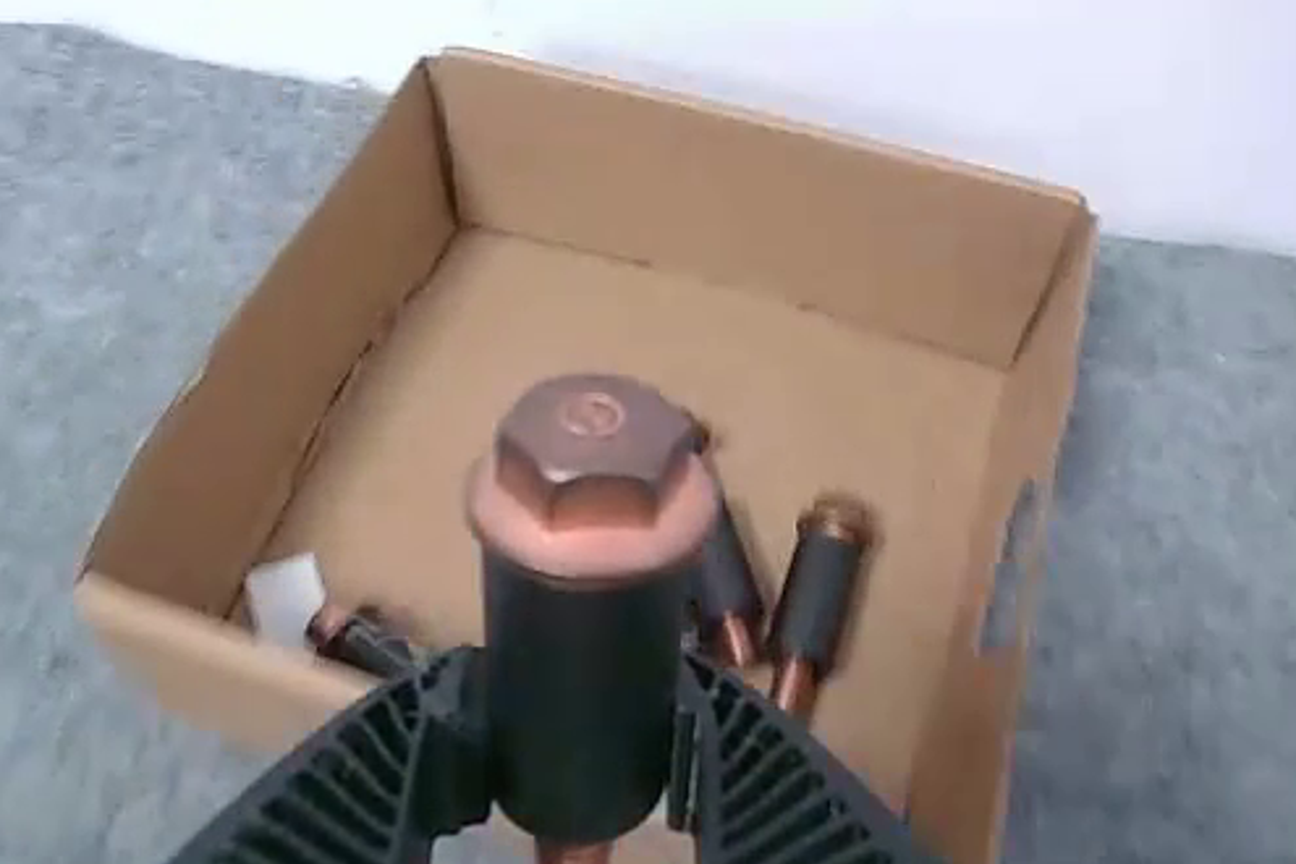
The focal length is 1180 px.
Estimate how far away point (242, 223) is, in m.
0.390
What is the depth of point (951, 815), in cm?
25.0
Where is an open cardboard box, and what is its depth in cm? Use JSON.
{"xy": [540, 153], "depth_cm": 35.4}
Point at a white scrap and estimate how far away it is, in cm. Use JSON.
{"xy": [284, 593], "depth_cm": 31.3}
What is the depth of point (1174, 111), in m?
0.363
